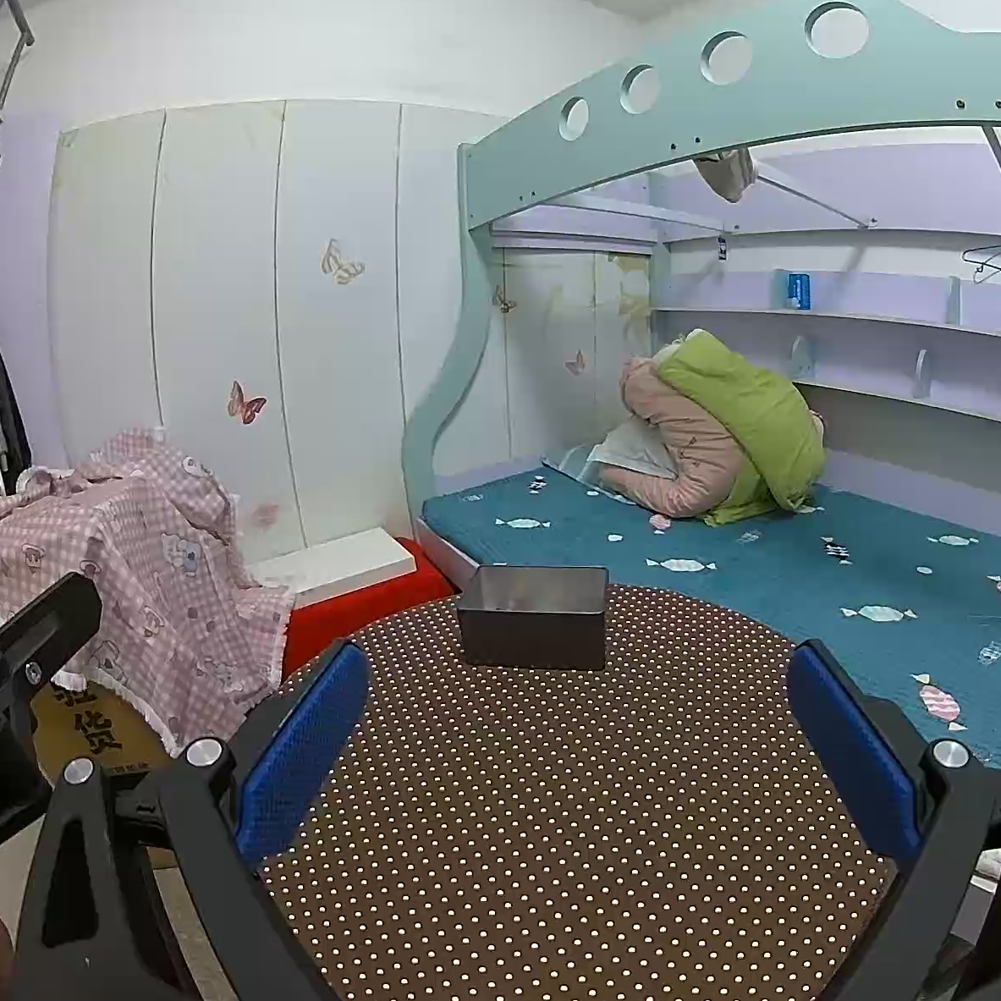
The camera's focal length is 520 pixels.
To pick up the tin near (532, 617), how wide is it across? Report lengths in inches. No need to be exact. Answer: About 6 inches, judging by the image.
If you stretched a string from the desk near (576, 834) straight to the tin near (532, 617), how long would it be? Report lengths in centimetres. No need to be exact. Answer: The distance is about 21 centimetres.
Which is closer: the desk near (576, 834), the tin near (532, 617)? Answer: The desk is nearer the lens.
